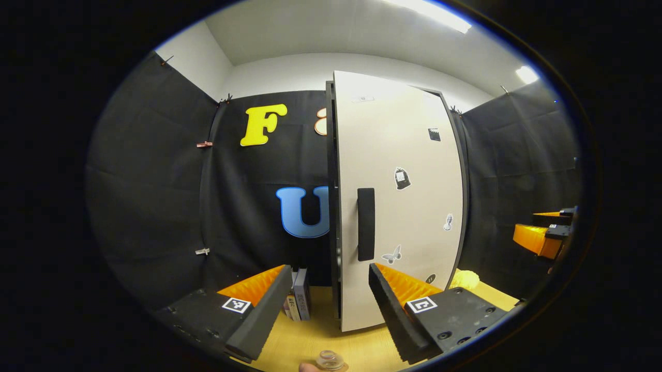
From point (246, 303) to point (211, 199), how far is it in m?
0.960

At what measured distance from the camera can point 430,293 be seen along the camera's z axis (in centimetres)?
7.2

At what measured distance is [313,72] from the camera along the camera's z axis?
0.946 meters

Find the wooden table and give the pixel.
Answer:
(310,341)

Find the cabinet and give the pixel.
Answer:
[332, 206]

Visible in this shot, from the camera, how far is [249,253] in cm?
79.8

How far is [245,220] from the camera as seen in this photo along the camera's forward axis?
2.622ft

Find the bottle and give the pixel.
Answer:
(330, 360)

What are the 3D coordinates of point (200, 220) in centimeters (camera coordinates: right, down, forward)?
(-74.0, 21.4, 71.9)

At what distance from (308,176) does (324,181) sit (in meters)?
0.085

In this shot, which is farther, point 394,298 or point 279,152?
point 279,152

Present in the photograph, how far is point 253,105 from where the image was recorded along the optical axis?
0.874 metres

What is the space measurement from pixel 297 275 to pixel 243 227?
0.453 m

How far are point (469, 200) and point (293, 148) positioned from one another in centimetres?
133.1

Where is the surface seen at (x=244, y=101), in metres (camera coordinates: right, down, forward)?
(-0.578, -0.664, 0.872)

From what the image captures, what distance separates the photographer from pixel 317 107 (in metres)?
0.903

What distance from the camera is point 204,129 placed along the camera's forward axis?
0.766 metres

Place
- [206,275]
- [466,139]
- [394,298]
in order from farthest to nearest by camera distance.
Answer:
[466,139], [206,275], [394,298]

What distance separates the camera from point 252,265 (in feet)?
2.605

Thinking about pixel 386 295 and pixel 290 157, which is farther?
pixel 290 157

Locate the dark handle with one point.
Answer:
(365,223)
